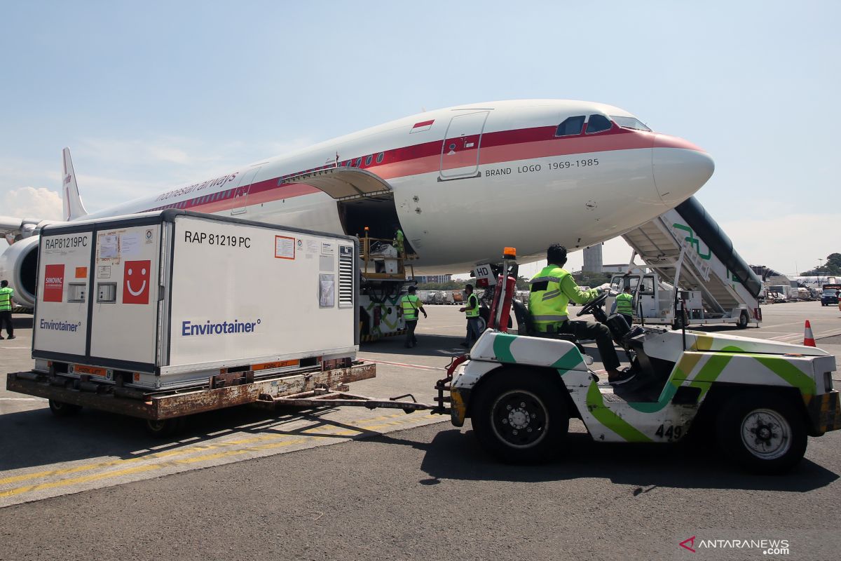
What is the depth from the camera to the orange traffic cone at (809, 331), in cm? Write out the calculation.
Edges: (809, 320), (809, 346)
Physical size across the line of sight ≈ 34.4 cm
Apparent size = 346 − 320 = 26 px
Focal length ≈ 530 px
Distance = focal length × physical size / apparent size = 530 × 34.4 / 26 = 701.2 cm
